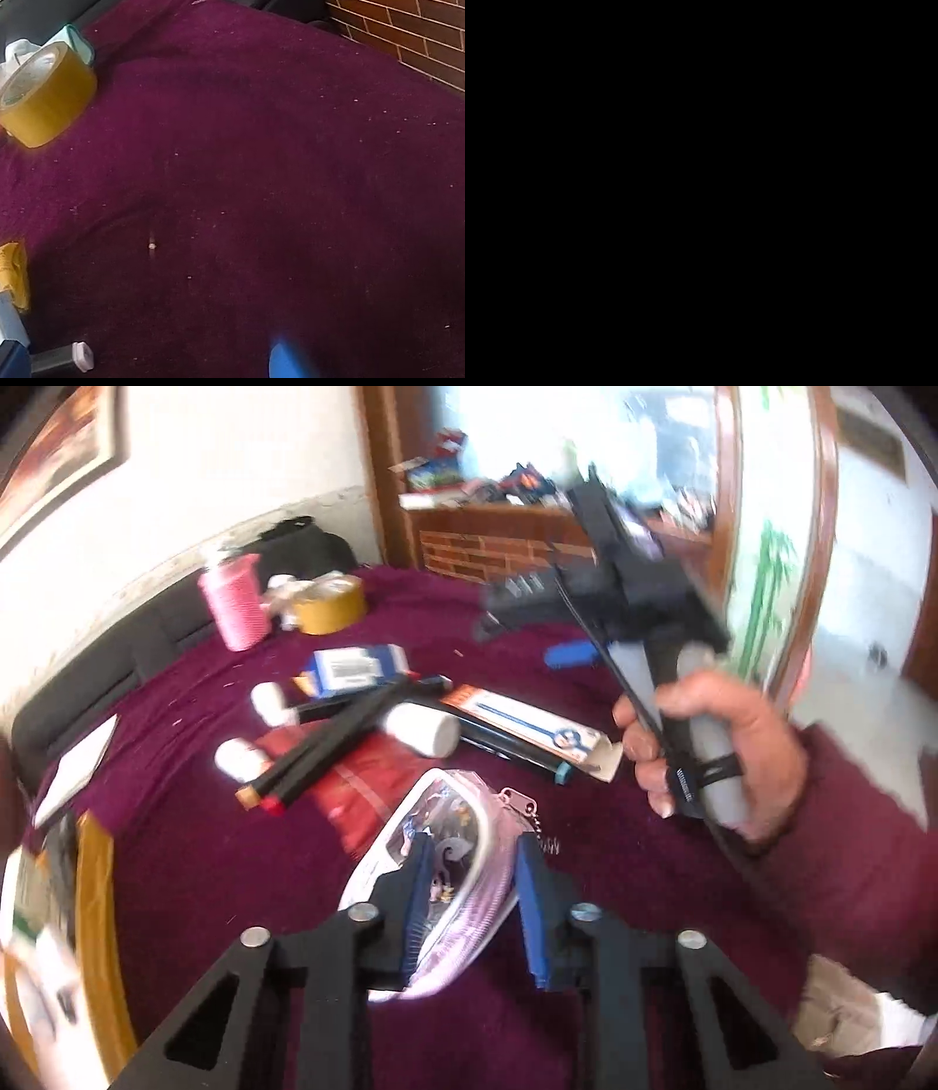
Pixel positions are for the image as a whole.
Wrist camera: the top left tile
- need distance the tape roll near (47, 96) to the purple cloth near (296, 179)
In millimeters, please. Answer in JSON.
- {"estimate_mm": 249}
- Quick one: depth of the purple cloth near (296, 179), in millimeters? Answer in JSON.
- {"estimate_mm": 175}
- Quick one: the tape roll near (47, 96) or the surface at (131, 354), which is farther out from the camera? Answer in JSON.
- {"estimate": "tape roll near (47, 96)"}
- closer one? the surface at (273, 202) / the surface at (447, 60)
Answer in JSON.
- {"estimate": "surface at (273, 202)"}
- Distance from camera to the surface at (58, 46) minus distance to the surface at (366, 281): what is it, in millimeters? Answer in JSON.
- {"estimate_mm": 216}
- How far are the surface at (58, 46) and the surface at (447, 60) from each other, in millimeters? Answer in JSON.
- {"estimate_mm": 740}
- Say how far the surface at (273, 202) is from the surface at (131, 354). In millimeters, please. Answer in JSON.
- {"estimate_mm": 90}
- Compute the depth of the surface at (429, 241) in camera coordinates. In millimeters, please. Answer in JSON.
- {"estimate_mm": 129}
